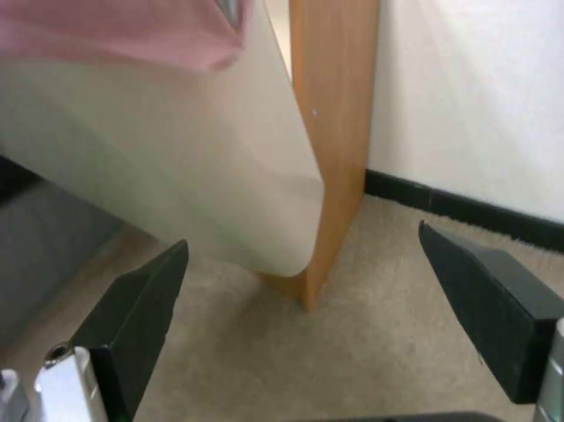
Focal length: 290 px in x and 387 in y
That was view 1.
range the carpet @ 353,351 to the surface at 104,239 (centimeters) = 59.8
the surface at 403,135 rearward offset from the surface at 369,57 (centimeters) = 11.3
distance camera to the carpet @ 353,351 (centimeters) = 50.9
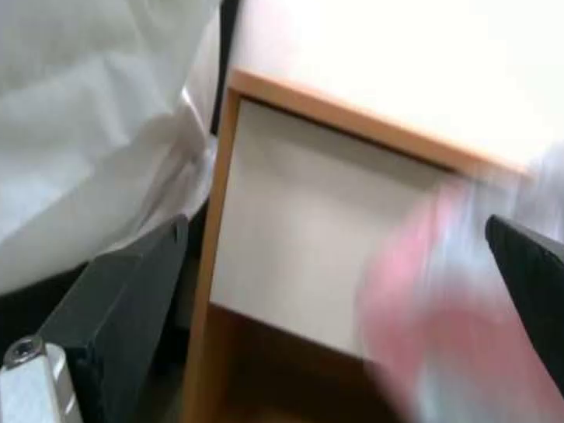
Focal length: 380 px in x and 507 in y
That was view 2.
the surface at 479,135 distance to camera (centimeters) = 62.4
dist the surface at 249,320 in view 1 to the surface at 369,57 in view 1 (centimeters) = 47.2
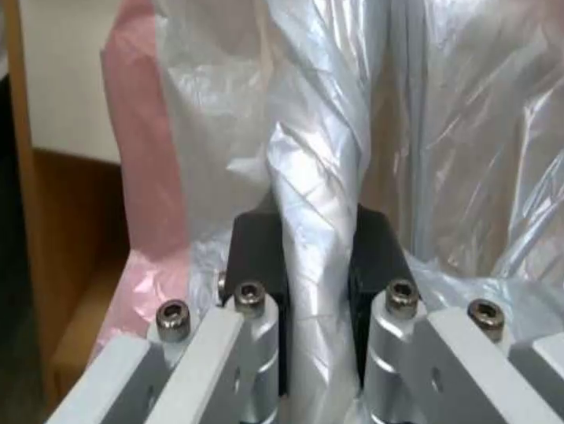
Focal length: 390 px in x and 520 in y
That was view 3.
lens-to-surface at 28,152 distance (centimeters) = 37.8
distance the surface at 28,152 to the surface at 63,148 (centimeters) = 3.5
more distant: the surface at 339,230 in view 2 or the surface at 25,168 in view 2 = surface at 339,230 in view 2
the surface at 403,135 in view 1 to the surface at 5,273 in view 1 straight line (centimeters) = 86.0
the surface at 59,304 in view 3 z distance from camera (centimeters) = 48.0
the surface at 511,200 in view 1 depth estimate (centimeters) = 63.2
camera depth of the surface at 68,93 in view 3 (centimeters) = 35.3
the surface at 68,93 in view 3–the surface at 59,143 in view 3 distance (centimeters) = 4.7
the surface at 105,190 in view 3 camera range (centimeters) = 59.7
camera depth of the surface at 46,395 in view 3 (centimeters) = 48.3
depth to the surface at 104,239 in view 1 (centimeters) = 68.0
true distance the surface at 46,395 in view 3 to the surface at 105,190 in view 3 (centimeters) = 23.3
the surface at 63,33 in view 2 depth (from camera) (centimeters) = 15.2
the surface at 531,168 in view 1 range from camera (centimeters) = 58.3
